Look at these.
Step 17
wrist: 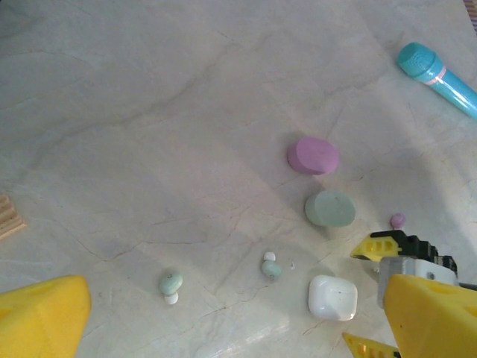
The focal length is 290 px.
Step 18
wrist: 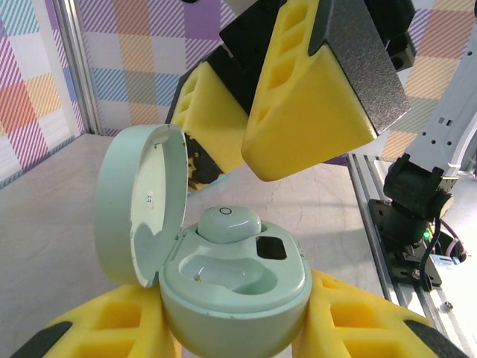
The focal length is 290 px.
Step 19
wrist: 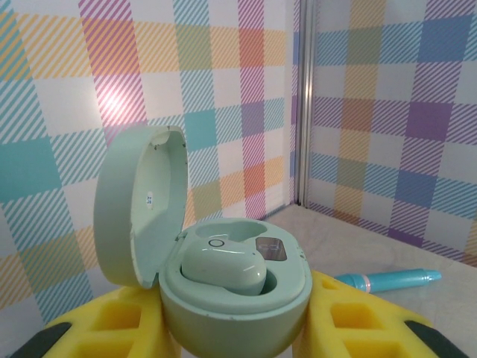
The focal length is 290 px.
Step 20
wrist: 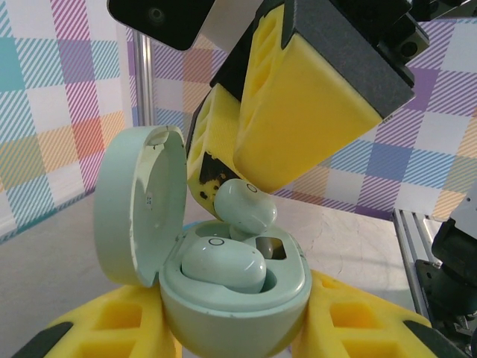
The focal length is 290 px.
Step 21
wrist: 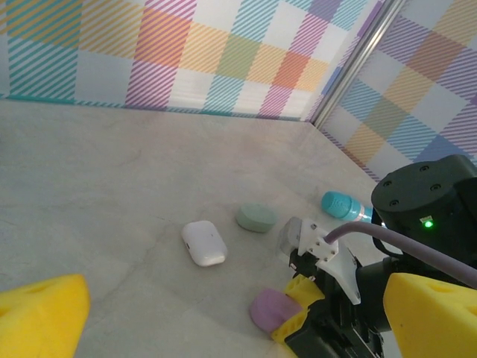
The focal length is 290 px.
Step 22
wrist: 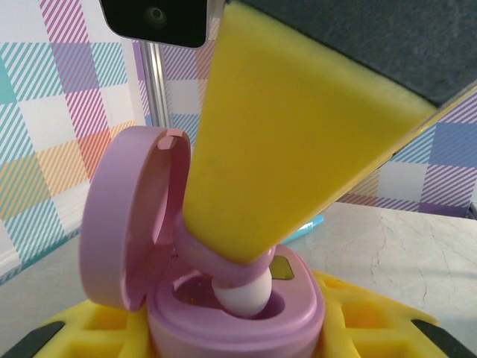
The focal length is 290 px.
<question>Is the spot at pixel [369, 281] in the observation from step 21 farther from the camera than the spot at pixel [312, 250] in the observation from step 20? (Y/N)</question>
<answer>N.</answer>
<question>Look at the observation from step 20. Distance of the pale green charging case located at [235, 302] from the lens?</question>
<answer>About 5.9 cm.</answer>
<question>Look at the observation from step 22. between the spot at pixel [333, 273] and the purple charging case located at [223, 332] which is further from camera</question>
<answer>The spot at pixel [333, 273].</answer>
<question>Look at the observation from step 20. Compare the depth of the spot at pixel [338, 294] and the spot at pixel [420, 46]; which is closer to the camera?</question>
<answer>The spot at pixel [338, 294].</answer>
